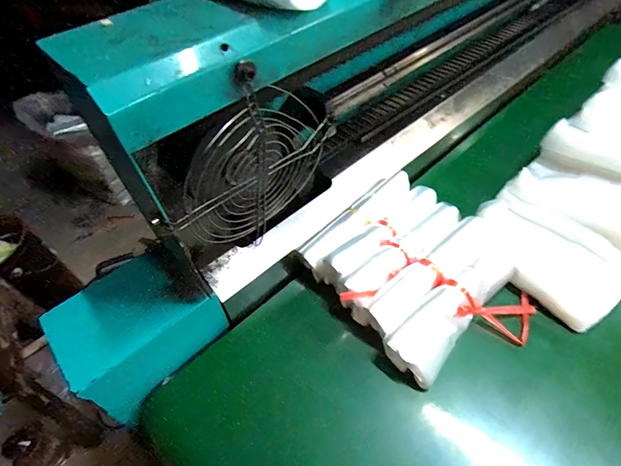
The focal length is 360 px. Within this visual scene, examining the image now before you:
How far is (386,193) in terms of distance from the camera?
529mm

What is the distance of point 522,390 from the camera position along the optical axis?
0.406 meters

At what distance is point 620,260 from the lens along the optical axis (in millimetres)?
470

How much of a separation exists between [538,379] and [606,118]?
45.8 centimetres

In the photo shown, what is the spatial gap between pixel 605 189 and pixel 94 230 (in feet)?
5.091

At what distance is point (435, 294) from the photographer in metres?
0.430

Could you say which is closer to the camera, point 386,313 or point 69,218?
point 386,313

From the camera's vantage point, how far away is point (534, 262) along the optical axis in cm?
46.5

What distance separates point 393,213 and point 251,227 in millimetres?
211

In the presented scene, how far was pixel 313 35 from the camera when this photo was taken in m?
0.311

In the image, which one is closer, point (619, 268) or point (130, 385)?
point (130, 385)

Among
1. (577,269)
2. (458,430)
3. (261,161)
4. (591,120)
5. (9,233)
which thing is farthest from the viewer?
(9,233)

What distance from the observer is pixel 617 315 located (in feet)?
1.438

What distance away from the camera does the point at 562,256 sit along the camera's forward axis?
473 mm

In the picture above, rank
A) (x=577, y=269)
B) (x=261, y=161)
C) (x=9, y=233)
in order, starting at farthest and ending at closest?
(x=9, y=233), (x=577, y=269), (x=261, y=161)

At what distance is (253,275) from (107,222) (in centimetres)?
127.3

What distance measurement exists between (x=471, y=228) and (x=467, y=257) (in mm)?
47

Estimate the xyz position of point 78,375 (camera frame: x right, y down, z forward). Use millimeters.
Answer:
(-237, 145, 367)

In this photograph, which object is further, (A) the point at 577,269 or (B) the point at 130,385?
(A) the point at 577,269

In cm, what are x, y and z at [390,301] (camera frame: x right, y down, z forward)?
(9.7, 8.3, 43.4)

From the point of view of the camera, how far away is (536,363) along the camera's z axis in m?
0.417

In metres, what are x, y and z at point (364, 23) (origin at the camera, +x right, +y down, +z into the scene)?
(0.052, -0.203, 0.348)

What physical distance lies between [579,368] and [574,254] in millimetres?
150
